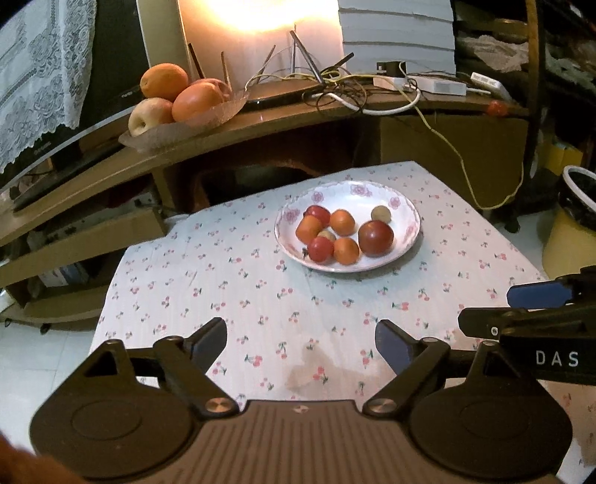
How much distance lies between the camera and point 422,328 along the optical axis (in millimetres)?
246

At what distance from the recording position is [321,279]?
1.041ft

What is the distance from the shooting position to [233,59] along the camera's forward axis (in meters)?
0.625

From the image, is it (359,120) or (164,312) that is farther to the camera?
(359,120)

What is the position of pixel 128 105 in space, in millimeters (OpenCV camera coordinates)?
(-392, -350, 474)

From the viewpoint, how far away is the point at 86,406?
46 millimetres

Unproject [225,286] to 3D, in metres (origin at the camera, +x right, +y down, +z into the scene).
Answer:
(-0.092, 0.035, 0.334)

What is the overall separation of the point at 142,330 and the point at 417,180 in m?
0.480

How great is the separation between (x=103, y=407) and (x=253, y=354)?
21.9cm

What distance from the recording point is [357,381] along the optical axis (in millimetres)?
222

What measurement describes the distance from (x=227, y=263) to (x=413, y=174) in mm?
355

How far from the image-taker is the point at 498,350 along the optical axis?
0.075 meters

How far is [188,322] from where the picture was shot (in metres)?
0.300

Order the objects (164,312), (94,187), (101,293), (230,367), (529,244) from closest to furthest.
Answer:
(230,367)
(164,312)
(94,187)
(101,293)
(529,244)

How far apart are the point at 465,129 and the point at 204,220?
551 millimetres

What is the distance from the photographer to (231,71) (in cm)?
65.1

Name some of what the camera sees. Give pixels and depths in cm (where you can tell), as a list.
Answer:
- white flowered plate [402, 227]: 33.6 cm
- wooden desk [298, 115]: 40.7 cm
- glass dish [179, 129]
- yellow bin [574, 231]
- small red fruit [497, 108]: 41.7 cm

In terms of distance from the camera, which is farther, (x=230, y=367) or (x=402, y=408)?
(x=230, y=367)
